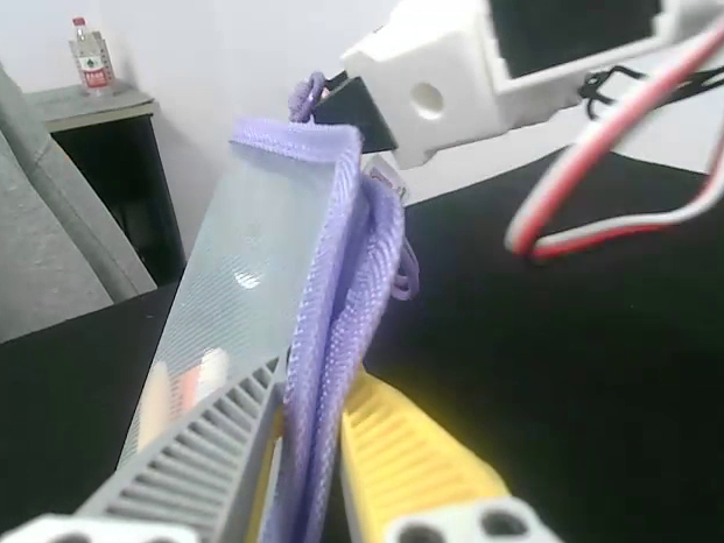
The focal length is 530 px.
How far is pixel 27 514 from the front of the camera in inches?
10.59

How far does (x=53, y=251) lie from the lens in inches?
24.72

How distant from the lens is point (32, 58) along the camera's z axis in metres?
1.560

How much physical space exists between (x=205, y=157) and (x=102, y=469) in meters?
1.396

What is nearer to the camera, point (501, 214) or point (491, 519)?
point (491, 519)

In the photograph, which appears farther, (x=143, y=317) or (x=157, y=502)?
(x=143, y=317)

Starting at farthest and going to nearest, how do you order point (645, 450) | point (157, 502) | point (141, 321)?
point (141, 321)
point (645, 450)
point (157, 502)

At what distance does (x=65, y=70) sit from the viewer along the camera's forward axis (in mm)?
1620

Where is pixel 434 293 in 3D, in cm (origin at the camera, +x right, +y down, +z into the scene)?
(5.6, 1.7, 41.1)

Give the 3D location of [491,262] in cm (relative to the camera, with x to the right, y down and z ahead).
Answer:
(10.7, -0.7, 44.2)

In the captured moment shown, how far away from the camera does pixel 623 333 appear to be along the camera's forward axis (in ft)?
1.165

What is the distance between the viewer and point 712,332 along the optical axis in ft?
1.144

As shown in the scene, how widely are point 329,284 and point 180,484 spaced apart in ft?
0.156

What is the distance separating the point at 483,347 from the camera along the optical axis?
354 mm

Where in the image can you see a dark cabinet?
(107, 168)

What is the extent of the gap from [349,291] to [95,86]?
181.0 centimetres

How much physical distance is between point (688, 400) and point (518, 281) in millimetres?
144

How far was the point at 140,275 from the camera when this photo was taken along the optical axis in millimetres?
780

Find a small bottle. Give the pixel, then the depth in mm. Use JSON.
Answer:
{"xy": [89, 54], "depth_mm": 1568}
